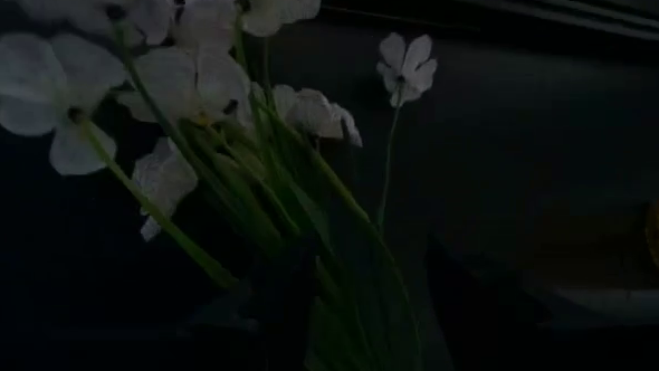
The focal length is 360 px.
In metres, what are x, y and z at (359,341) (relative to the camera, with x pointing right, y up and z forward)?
(0.010, -0.054, 0.125)

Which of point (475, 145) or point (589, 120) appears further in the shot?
point (589, 120)

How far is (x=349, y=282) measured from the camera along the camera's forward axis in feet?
0.435

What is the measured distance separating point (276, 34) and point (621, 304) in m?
0.246

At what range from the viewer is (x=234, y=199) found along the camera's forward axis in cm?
11.7

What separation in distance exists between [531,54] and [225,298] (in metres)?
0.254

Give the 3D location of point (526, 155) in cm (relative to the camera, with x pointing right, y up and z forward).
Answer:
(11.7, 1.7, 20.9)

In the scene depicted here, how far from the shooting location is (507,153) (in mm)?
203

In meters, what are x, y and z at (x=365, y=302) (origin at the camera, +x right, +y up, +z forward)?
(0.014, -0.044, 0.135)

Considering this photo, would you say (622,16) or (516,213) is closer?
(516,213)

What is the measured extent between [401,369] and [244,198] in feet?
0.288

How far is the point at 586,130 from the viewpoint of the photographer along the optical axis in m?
0.242

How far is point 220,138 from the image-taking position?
11.7 cm

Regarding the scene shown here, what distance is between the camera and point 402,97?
0.170m

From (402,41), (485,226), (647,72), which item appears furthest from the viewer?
(647,72)

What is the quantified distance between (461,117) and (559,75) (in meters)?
0.108

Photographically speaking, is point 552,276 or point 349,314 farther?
point 552,276

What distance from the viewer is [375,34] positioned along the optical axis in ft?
0.602

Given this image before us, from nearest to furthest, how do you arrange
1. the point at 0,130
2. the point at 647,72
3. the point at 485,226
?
the point at 0,130, the point at 485,226, the point at 647,72

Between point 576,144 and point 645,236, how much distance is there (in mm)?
79

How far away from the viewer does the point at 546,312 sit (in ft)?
0.194

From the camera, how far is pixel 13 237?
110 mm

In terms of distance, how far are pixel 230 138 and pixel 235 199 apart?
0.066ft
